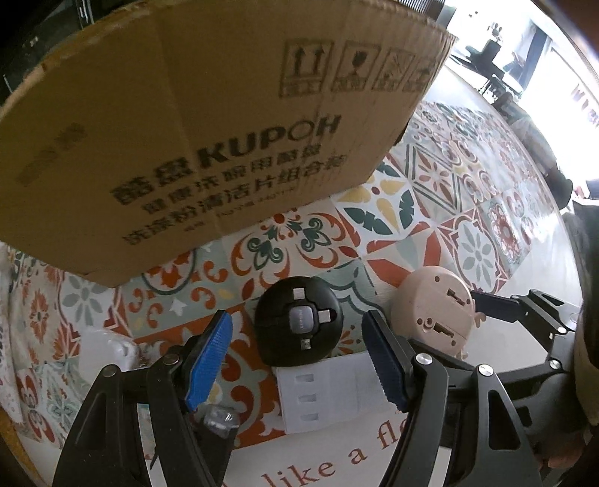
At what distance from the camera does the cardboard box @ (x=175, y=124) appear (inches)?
2.3 inches
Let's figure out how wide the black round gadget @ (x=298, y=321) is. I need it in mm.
53 millimetres
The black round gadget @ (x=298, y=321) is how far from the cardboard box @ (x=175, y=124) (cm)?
11.2 centimetres
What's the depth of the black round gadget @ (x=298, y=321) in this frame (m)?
0.126 metres
